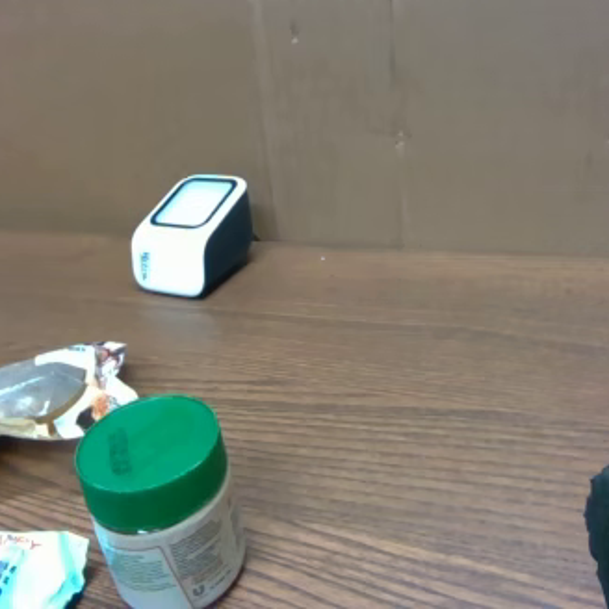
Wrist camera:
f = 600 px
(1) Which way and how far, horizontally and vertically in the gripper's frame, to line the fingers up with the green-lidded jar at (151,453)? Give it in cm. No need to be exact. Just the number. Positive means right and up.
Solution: -7, -11
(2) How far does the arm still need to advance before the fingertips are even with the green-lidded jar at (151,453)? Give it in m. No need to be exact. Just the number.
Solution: 0.14
